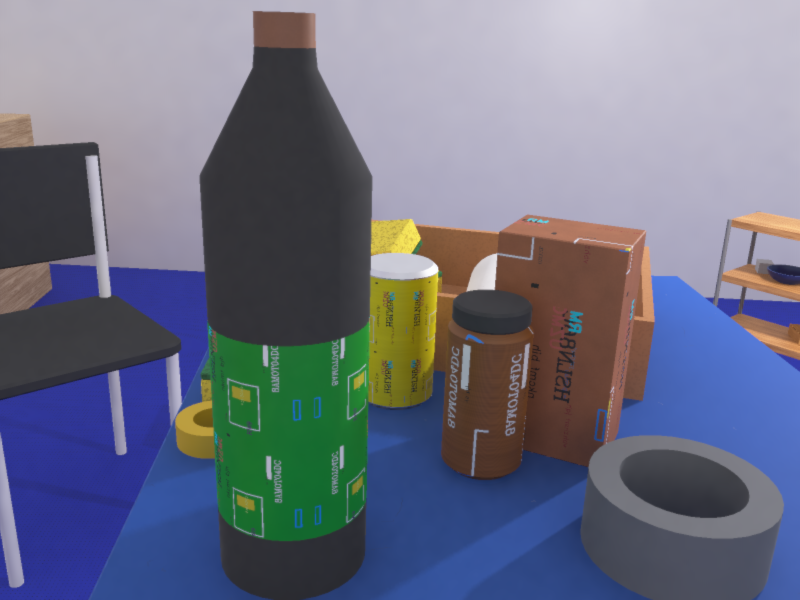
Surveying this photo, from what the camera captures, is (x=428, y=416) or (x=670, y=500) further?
(x=428, y=416)

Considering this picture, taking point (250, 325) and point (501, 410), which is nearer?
point (250, 325)

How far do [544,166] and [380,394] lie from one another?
115.69 inches

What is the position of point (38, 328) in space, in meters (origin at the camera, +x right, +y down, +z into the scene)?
(-0.828, 0.065, 1.761)

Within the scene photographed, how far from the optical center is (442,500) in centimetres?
52.9

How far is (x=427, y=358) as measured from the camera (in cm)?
64.7

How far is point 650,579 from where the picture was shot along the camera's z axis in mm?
439

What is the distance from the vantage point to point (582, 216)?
3.490 meters

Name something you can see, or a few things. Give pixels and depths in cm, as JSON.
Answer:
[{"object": "can", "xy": [402, 330], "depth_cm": 62.5}, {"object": "bottle", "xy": [288, 323], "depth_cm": 37.7}]

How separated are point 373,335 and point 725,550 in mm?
310

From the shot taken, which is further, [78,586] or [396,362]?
[78,586]

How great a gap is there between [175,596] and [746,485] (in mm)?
345

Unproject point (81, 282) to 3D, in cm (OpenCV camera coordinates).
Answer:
(-145.0, -8.0, 349.9)

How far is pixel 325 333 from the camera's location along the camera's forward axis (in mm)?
386

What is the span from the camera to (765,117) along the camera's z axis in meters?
3.294

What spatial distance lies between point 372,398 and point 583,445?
180 millimetres

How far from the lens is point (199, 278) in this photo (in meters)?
3.607

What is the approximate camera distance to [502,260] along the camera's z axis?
55.8cm
